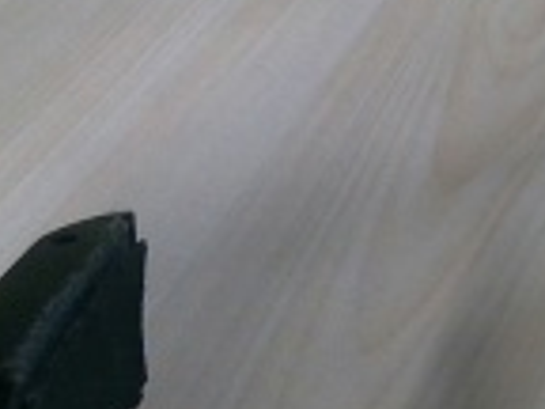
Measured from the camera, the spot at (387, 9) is 0.207m away.
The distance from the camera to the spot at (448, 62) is 0.198m.
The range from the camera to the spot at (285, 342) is 0.156m.
